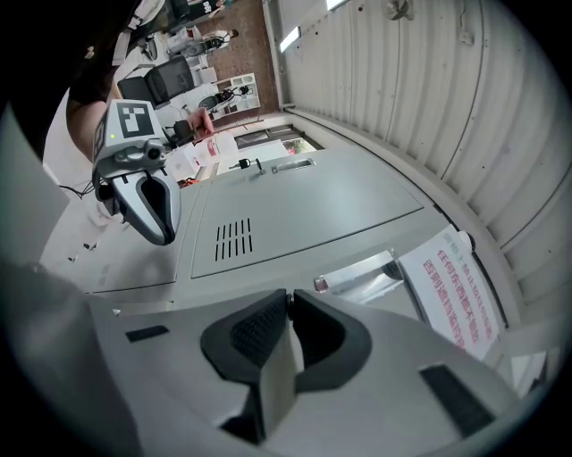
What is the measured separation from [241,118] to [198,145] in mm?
3888

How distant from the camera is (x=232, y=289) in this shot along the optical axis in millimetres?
151

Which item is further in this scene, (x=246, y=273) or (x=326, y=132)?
(x=326, y=132)

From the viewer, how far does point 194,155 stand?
1.187 m

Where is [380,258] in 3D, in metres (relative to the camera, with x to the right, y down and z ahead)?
(0.116, 0.040, 0.150)

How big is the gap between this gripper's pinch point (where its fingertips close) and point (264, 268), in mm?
62

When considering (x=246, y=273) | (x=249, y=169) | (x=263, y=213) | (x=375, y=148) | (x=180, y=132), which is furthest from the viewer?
(x=180, y=132)

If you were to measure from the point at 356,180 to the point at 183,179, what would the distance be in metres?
1.749

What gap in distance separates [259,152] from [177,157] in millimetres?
1729

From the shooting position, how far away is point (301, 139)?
2.711 metres

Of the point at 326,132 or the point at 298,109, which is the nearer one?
the point at 326,132

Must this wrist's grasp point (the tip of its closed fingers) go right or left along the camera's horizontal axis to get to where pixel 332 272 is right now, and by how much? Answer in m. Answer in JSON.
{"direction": "right", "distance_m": 0.058}

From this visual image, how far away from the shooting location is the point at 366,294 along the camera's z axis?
0.127 m

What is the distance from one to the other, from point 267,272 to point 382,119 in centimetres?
193.8

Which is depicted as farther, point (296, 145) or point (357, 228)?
point (296, 145)

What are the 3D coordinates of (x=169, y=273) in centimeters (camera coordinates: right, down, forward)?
(-19.4, 7.6, 17.0)

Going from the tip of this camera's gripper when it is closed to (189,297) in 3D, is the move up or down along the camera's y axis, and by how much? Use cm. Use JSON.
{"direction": "down", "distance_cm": 4.3}

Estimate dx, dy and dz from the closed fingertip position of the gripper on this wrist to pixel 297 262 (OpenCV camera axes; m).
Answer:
(0.017, -0.009, 0.056)

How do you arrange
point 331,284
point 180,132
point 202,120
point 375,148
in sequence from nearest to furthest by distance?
point 331,284 → point 375,148 → point 180,132 → point 202,120

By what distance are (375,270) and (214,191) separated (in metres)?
0.344

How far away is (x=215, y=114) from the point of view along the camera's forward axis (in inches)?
126.99

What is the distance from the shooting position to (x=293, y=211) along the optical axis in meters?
0.216

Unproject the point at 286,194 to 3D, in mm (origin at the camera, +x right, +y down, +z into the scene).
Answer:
(-5, -61, 245)

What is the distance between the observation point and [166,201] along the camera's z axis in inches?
5.63

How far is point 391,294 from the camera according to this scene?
122 mm

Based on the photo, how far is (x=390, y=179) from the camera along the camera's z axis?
241mm

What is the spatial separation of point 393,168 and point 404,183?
1.208m
